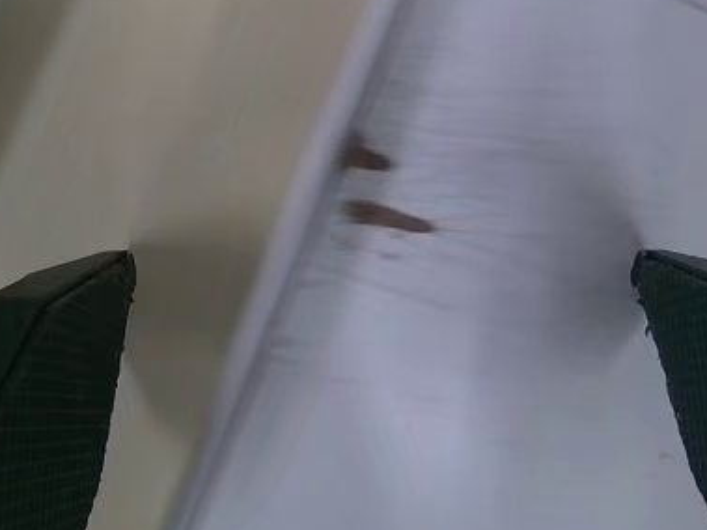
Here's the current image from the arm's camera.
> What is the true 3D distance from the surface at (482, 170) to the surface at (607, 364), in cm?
3.2 cm
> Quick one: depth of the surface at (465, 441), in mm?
103 mm
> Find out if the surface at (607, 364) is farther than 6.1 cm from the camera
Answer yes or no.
yes
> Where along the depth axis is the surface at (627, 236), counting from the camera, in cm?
10.5 cm
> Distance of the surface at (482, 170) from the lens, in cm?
10.3 cm
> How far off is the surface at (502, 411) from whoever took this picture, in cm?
10.3 cm
